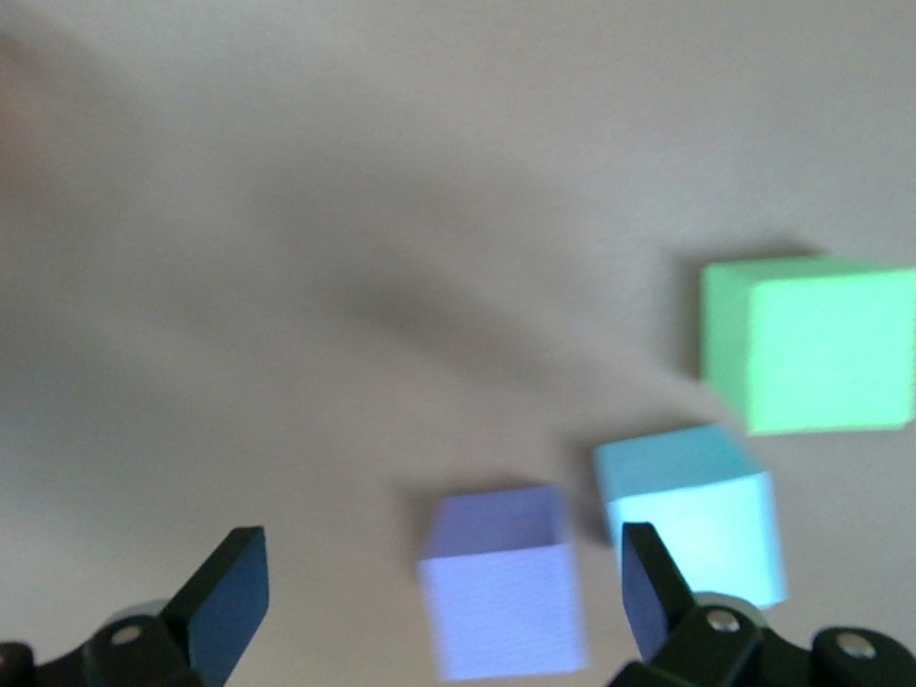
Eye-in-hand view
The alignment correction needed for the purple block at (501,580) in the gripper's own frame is 1.9 cm right and 6.5 cm down.
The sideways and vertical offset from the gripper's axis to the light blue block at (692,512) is 9.7 cm right and 3.2 cm down.
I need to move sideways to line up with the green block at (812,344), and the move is 13.6 cm right.
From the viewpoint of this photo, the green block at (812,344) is 22.8 cm away.
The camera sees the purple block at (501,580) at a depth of 25.9 cm.
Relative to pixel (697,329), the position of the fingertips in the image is lower.
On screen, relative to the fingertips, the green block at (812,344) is higher.
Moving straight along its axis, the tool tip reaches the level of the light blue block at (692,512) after 8.1 cm.
